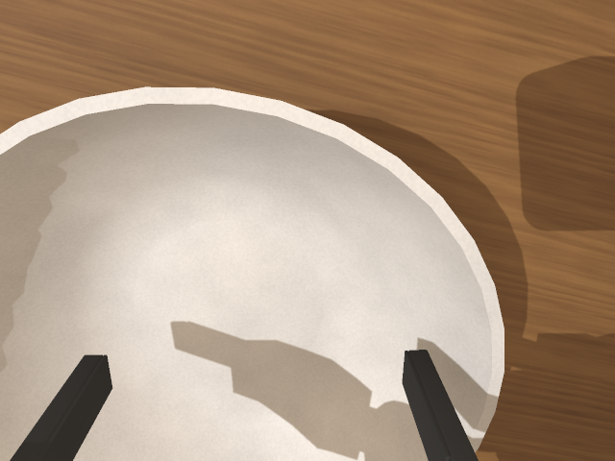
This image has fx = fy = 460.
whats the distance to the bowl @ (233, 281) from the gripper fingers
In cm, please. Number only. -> 3.1
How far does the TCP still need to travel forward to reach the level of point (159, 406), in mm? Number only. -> 25
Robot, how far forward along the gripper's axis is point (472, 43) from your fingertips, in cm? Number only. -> 2.5
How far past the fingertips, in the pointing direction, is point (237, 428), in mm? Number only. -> 24
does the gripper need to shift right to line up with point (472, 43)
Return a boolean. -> true
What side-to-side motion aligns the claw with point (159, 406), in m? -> left: 0.037
